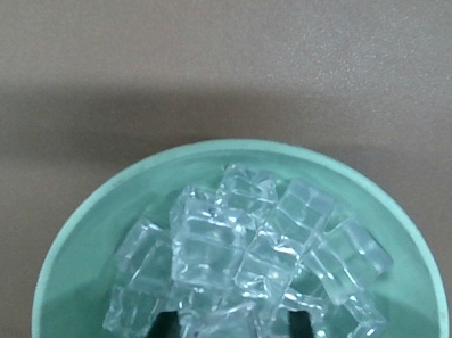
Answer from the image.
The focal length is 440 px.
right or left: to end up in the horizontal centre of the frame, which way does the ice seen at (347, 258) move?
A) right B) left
B
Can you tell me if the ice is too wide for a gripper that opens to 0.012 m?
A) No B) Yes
B
